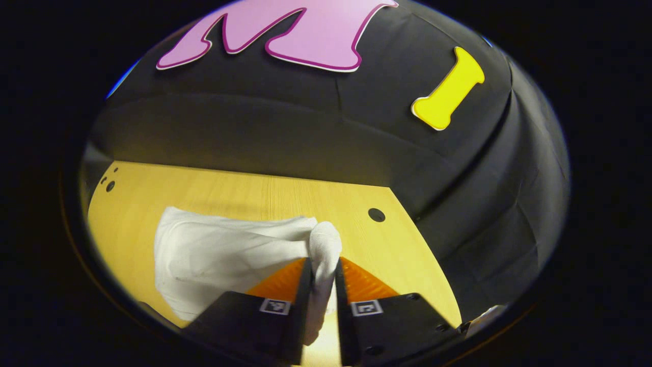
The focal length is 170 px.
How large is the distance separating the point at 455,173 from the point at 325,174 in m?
0.493

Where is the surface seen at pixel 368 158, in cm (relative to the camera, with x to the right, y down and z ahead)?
(10.8, -7.9, 39.5)

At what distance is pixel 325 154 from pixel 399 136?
0.183m

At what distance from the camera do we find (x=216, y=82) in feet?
0.528

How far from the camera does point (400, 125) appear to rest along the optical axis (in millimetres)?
311

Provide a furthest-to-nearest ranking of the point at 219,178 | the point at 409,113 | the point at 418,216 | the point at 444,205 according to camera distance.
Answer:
the point at 418,216 → the point at 444,205 → the point at 219,178 → the point at 409,113

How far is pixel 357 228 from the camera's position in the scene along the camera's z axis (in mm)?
382

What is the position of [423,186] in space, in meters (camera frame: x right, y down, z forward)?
(0.381, 0.001, 0.555)

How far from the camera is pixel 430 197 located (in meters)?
0.572

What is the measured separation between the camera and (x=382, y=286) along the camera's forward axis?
0.268 ft

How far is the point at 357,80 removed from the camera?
0.214 metres

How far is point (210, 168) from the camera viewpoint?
1.129ft

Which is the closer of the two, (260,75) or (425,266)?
(260,75)

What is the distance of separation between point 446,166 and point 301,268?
23.40 inches

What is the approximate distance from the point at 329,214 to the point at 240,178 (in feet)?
0.827

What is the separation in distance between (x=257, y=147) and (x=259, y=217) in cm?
16.9

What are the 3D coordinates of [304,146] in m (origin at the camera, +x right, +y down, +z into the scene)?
(-0.044, -0.095, 0.330)

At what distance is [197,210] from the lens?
0.273 metres

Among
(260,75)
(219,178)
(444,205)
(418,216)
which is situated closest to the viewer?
(260,75)

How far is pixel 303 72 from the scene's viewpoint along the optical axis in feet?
0.623

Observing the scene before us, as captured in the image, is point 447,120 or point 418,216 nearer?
point 447,120

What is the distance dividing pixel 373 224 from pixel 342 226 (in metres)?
0.096

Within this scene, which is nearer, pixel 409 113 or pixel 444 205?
pixel 409 113
